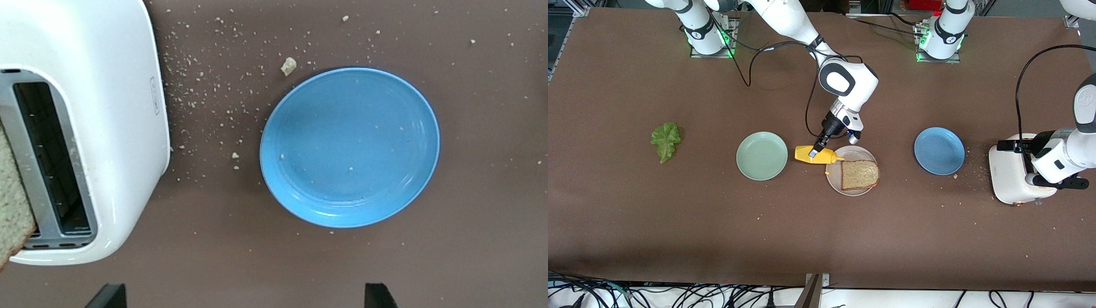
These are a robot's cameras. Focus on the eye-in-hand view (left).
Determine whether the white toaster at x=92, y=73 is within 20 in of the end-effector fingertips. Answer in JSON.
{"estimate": true}
